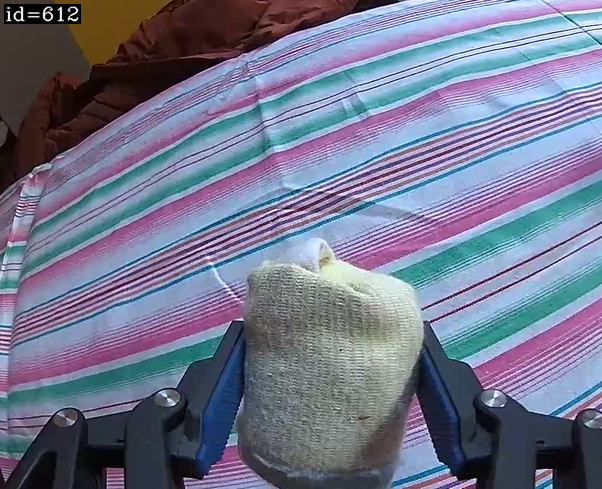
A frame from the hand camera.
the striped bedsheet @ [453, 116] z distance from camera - 22cm
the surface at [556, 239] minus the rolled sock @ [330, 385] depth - 7cm
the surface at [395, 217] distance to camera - 20cm
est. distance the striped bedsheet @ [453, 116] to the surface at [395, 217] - 9cm
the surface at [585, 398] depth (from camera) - 12cm
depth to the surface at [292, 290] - 10cm
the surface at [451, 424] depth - 7cm
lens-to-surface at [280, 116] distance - 27cm
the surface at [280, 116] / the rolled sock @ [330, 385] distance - 23cm
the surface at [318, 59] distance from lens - 29cm
